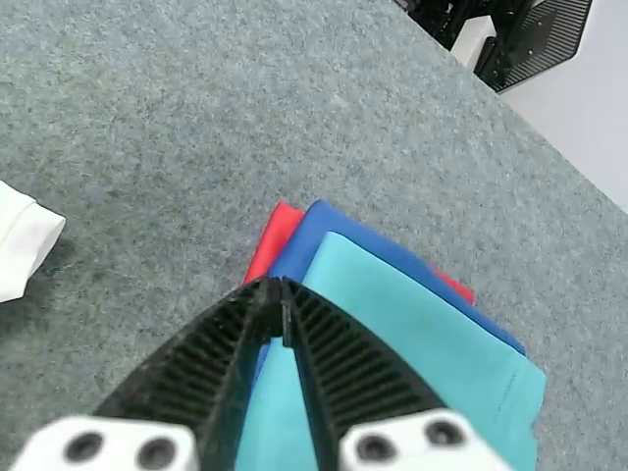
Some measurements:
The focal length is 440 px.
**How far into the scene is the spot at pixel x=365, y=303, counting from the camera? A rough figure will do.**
That's 10 in.

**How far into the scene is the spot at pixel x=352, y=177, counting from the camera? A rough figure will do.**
That's 14 in.

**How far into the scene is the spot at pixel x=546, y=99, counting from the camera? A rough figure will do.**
That's 37 in.

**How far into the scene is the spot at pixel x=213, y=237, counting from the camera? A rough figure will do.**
That's 12 in.

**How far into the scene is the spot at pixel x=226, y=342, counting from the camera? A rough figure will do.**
That's 4 in.

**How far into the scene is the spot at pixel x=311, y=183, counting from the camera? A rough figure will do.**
That's 13 in.

